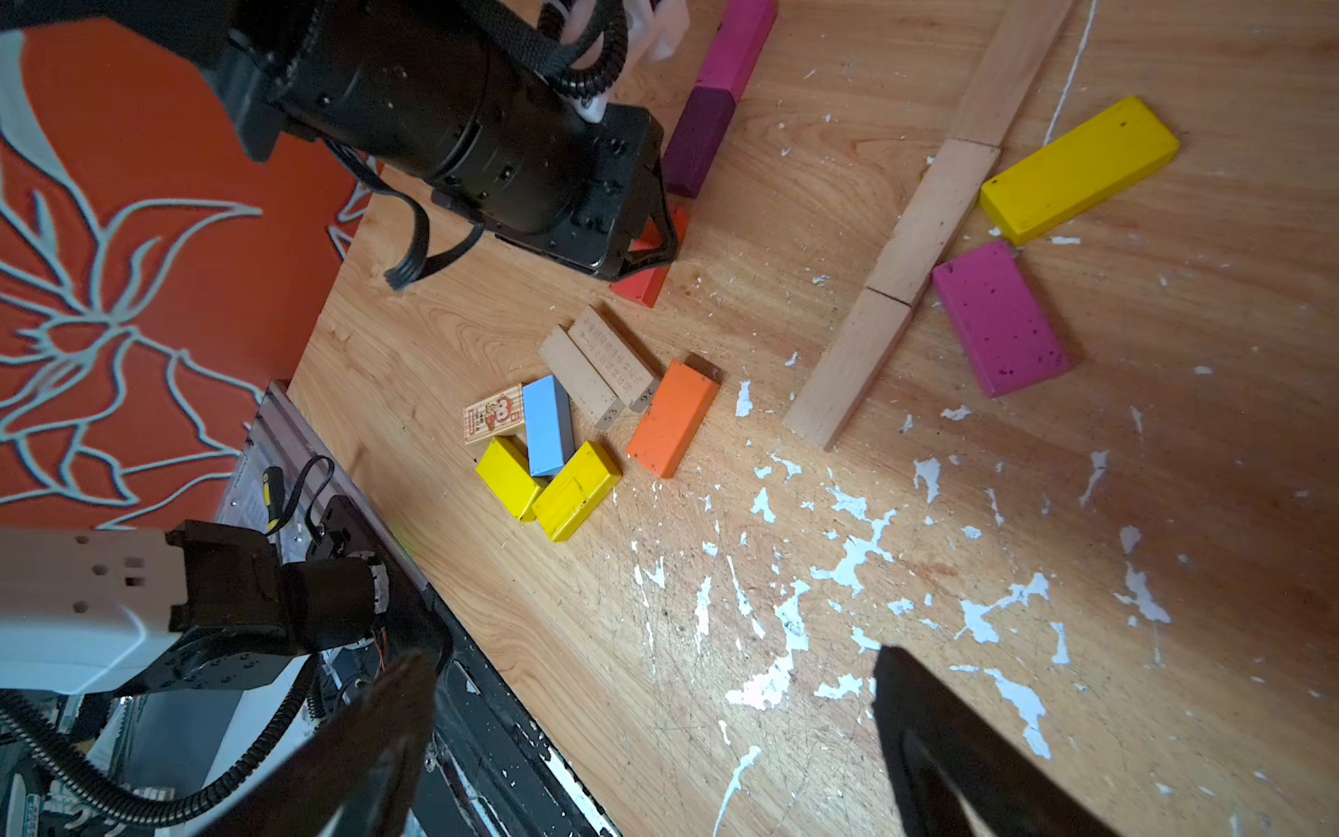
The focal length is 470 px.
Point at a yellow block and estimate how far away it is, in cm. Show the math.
Pixel: (1123, 144)
Endpoints: (1059, 138), (1097, 203)
Size in pixels = sqrt((1097 - 1059)^2 + (203 - 138)^2) = 75 px
Physical size: about 3.1 cm
Distance from the camera = focal length * physical size / size in pixels = 470 * 3.1 / 75 = 19.4 cm
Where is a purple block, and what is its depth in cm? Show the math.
Pixel: (997, 318)
Endpoints: (968, 252), (1030, 384)
Size in pixels = sqrt((1030 - 968)^2 + (384 - 252)^2) = 146 px
Physical size: about 6.1 cm
Distance from the camera = focal length * physical size / size in pixels = 470 * 6.1 / 146 = 19.6 cm
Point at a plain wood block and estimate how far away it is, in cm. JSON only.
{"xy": [848, 367], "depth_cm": 23.0}
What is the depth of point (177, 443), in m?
0.49
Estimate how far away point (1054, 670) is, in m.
0.19
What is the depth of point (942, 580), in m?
0.21
